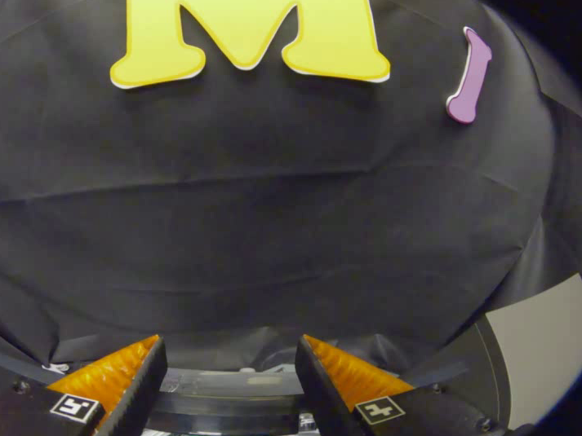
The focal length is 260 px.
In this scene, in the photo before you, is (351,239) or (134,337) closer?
(351,239)

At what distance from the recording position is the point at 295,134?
33.8 centimetres

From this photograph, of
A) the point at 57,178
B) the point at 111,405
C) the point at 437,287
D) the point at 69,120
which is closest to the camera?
the point at 111,405

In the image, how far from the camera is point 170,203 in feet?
1.167

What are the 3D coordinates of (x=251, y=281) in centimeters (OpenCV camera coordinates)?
(-7.9, 15.1, 52.7)

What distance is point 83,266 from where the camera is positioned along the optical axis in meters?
0.389

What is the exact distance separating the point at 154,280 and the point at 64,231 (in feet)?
0.709

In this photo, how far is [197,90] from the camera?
0.263m

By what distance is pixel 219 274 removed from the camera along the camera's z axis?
0.488 meters

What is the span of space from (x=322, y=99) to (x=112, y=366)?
373mm

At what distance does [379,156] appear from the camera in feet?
1.310

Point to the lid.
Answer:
(226, 409)

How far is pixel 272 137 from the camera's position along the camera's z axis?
33.3cm

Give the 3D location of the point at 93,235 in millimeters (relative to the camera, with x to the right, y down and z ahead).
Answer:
(-328, 28, 351)

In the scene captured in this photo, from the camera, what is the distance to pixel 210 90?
0.877 ft

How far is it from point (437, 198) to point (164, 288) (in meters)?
0.617

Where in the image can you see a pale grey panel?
(544, 344)

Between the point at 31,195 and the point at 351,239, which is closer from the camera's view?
the point at 31,195

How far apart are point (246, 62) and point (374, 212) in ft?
1.174
